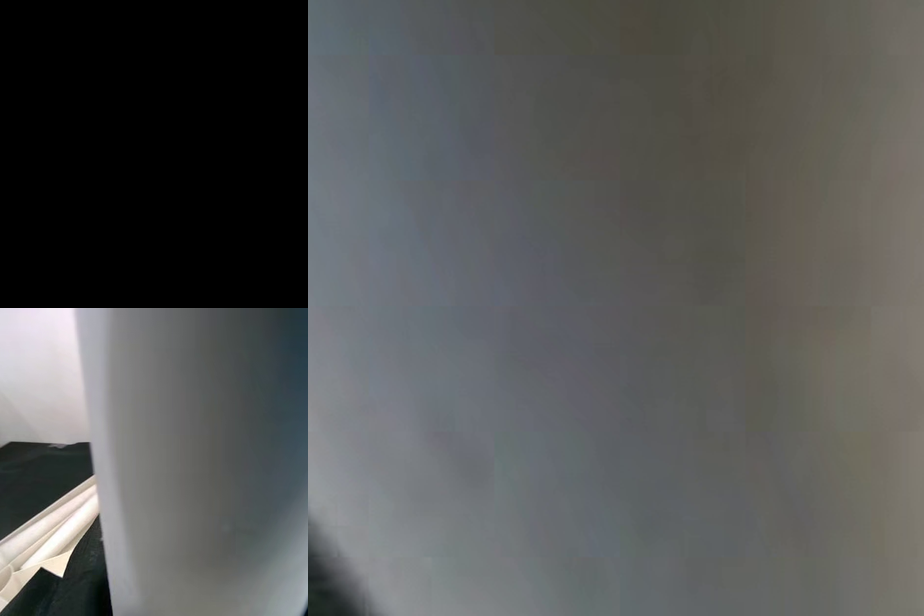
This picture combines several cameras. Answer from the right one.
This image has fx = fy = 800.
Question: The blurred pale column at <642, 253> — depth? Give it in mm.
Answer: 37 millimeters

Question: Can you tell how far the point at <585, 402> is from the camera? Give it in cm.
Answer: 4 centimeters

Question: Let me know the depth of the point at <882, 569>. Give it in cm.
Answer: 5 centimeters

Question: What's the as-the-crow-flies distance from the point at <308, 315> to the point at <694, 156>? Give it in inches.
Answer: 1 inch

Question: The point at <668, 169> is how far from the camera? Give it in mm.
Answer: 35 millimeters

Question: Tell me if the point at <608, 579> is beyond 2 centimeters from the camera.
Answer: yes

